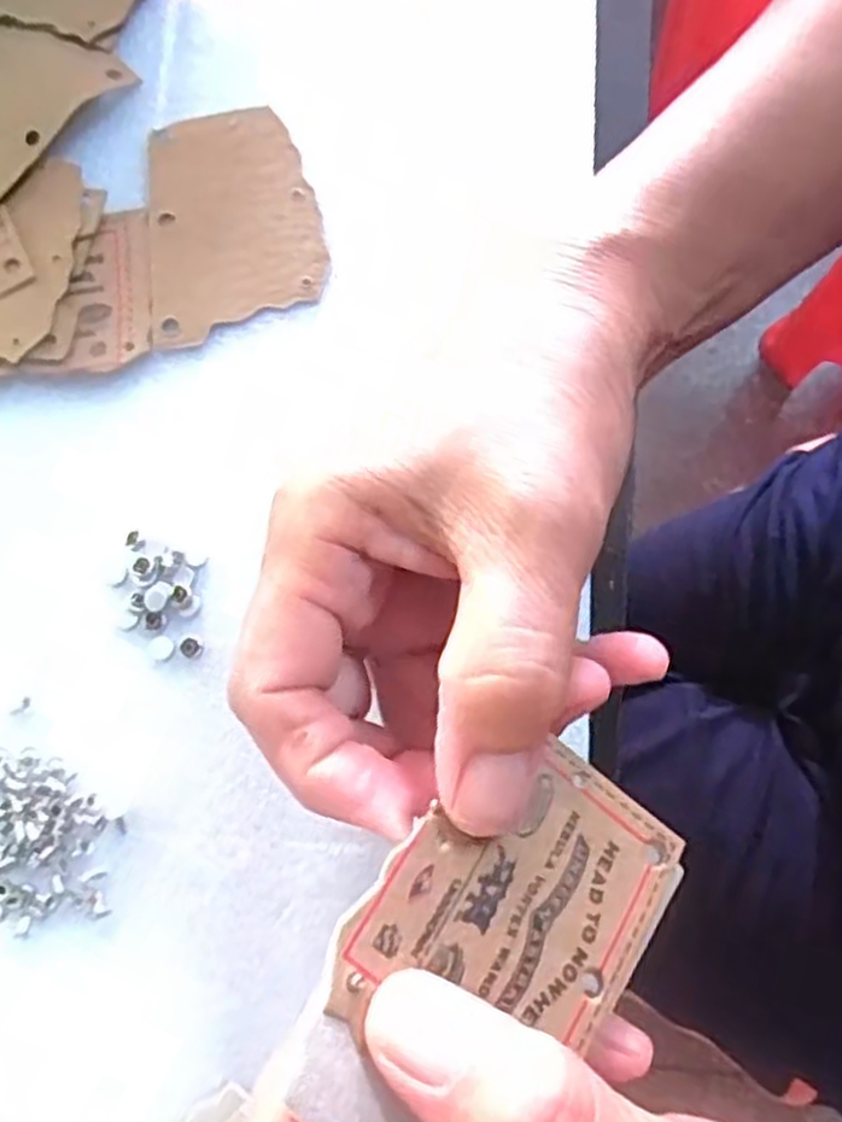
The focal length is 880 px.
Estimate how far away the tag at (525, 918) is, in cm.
17.2
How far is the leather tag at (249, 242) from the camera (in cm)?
27.8
